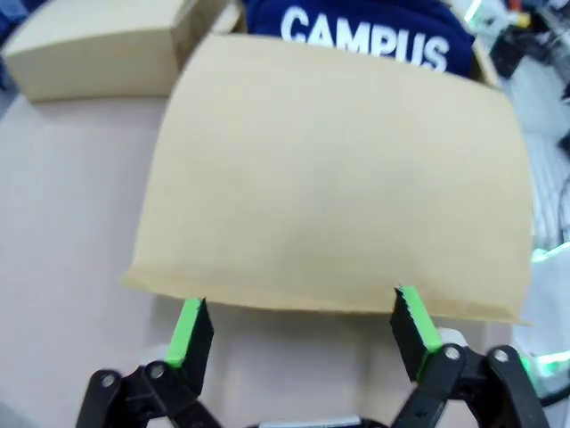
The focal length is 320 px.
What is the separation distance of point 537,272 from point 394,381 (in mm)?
261

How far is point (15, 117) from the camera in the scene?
0.296 m

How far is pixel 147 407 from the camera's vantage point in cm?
8.6

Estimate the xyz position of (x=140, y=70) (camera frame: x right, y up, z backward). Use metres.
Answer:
(-0.140, 0.143, -0.268)

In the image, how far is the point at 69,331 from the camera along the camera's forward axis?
19.8 cm

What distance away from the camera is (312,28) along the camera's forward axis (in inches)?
9.52

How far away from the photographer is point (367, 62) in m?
0.202

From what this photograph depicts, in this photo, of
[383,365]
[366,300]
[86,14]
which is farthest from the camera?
[86,14]

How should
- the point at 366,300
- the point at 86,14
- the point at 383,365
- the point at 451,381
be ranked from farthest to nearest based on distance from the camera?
the point at 86,14 > the point at 383,365 > the point at 366,300 > the point at 451,381

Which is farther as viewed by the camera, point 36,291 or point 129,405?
point 36,291

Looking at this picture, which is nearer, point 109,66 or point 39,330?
point 39,330

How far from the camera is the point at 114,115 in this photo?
11.53 inches

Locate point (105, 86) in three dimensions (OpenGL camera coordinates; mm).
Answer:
(-191, 140, -288)

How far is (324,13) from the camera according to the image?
0.783 ft

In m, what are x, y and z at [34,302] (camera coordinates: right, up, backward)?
(-0.209, -0.070, -0.205)

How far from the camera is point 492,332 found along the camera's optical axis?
8.39 inches

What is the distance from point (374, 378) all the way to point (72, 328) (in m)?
0.225

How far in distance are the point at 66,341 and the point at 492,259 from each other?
0.998 ft

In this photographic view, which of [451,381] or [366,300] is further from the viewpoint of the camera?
[366,300]

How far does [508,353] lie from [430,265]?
9.7 centimetres

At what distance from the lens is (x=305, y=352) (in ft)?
0.675

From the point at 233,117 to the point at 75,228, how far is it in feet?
0.567

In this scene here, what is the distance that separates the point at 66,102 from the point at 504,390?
0.440m
